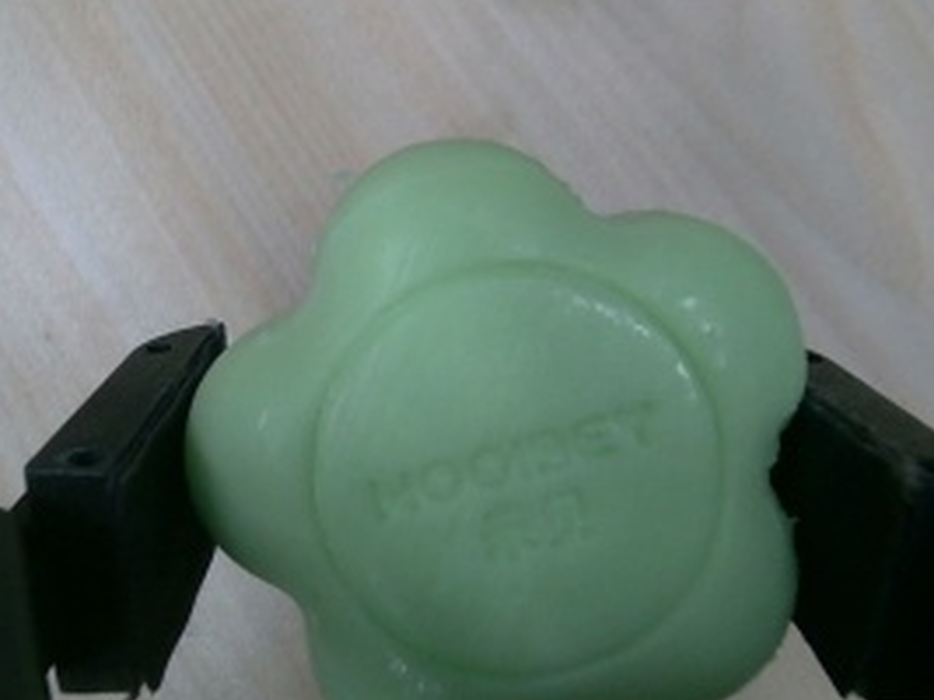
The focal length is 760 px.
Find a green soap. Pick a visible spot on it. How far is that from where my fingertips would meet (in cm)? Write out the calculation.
Where the fingertips would meet: pixel (454, 362), depth ~ 11.2 cm
Green soap: pixel (484, 432), depth ~ 6.6 cm
Ahead = object depth - fingertip depth = 6.6 - 11.2 = -4.6 cm
Right of the fingertips ~ -0.1 cm
Down from the fingertips ~ 0.3 cm
Straight-line distance = sqrt(ahead**2 + right**2 + down**2) = sqrt((-4.6)**2 + (-0.1)**2 + 0.3**2) = 4.6 cm
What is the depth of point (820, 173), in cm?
14.6
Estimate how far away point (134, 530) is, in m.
0.069
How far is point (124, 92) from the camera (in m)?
0.146
